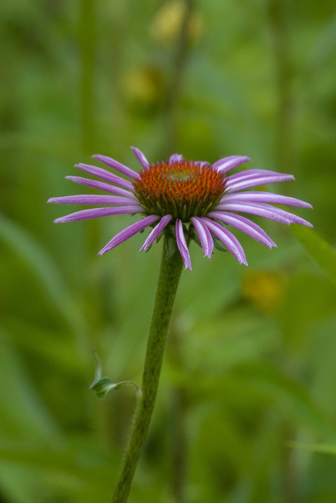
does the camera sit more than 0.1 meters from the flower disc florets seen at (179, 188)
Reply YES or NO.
YES.

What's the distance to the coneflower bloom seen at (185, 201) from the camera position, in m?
0.250 meters.

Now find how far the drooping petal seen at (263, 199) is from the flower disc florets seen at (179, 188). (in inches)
1.1 inches.

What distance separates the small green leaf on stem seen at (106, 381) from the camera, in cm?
24.6 centimeters.

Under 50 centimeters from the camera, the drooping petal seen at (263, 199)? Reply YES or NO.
YES.

